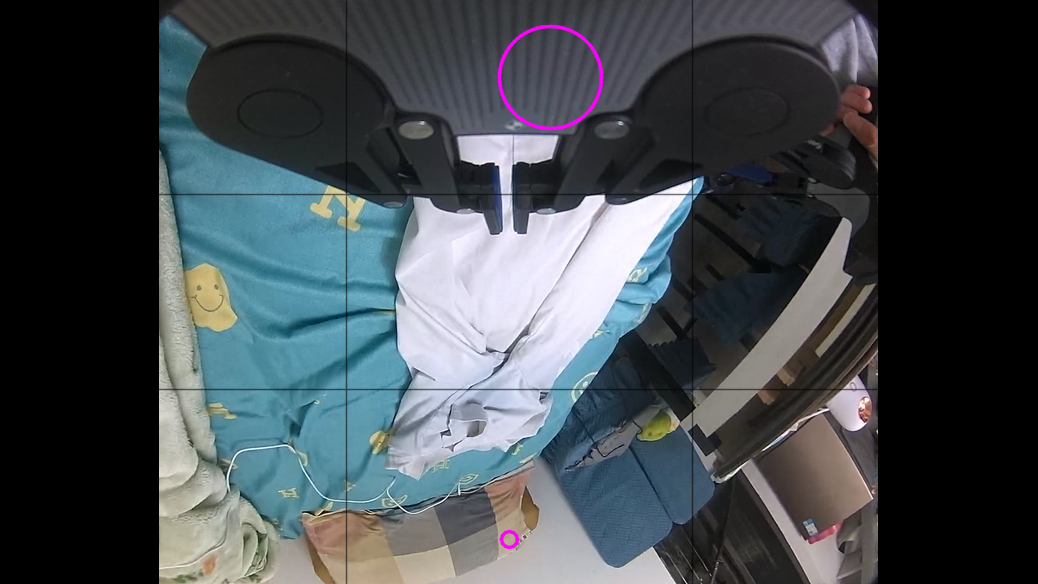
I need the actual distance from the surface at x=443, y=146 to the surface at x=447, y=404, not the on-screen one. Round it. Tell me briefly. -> Estimated: 39 centimetres.
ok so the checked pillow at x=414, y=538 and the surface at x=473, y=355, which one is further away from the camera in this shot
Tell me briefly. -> The checked pillow at x=414, y=538 is further.
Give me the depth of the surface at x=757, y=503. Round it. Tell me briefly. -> The surface at x=757, y=503 sits about 136 centimetres away.
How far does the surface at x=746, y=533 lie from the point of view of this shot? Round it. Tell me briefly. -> Around 121 centimetres.
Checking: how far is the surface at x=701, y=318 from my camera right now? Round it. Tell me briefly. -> Its depth is about 123 centimetres.
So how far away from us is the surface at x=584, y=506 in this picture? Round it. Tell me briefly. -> 121 centimetres.
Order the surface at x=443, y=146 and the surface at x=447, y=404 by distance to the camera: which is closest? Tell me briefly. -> the surface at x=443, y=146
